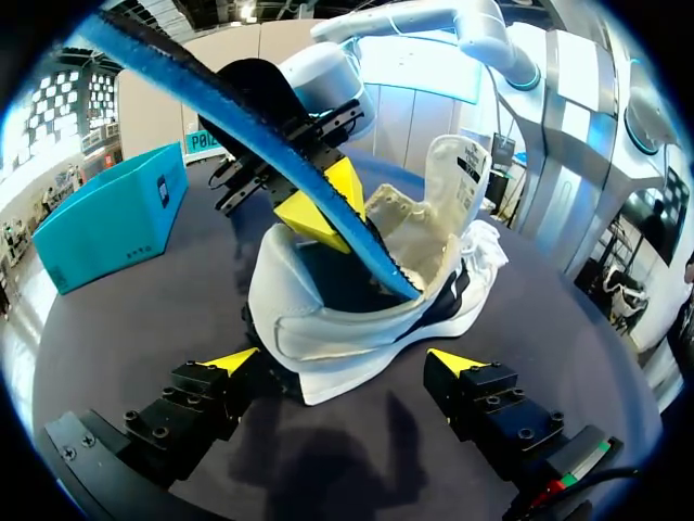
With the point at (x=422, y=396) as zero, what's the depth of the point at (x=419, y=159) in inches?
91.5 inches
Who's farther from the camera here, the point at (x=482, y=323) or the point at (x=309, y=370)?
the point at (x=482, y=323)
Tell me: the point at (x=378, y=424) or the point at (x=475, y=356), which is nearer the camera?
the point at (x=378, y=424)
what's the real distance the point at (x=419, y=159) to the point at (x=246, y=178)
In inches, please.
110.7 inches
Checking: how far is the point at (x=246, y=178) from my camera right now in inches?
6.1 inches
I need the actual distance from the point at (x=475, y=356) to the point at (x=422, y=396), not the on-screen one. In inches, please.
2.8 inches
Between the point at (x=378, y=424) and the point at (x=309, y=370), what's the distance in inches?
2.7 inches
